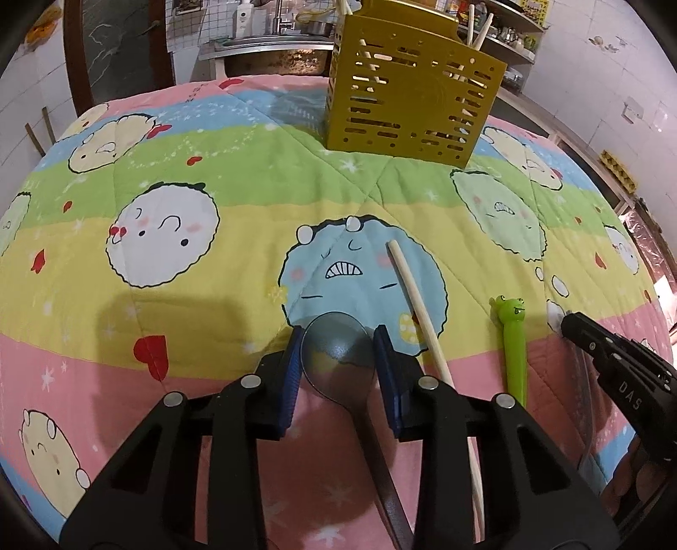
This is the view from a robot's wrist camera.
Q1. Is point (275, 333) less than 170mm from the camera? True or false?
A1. true

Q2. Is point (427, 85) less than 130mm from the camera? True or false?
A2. false

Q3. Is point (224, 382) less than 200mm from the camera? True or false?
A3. true

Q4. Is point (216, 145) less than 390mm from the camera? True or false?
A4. true

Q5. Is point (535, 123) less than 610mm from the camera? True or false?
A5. false

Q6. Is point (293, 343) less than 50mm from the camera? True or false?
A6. false

